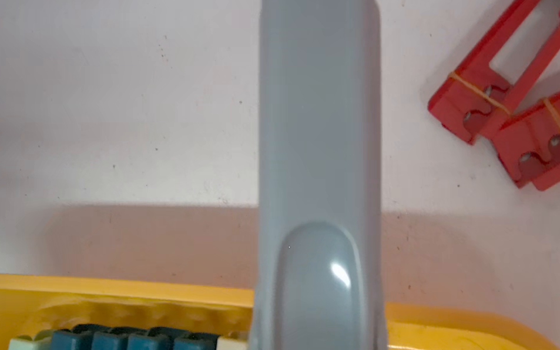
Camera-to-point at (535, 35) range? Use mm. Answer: 253 millimeters
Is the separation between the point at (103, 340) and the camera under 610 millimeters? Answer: Yep
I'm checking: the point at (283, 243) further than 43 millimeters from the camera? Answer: Yep
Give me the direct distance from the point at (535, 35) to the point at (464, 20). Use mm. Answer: 47 millimeters
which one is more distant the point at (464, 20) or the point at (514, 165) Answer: The point at (464, 20)
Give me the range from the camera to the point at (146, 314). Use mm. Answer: 282 millimeters
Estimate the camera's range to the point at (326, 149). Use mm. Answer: 78 millimeters
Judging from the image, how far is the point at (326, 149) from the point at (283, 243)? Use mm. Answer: 19 millimeters
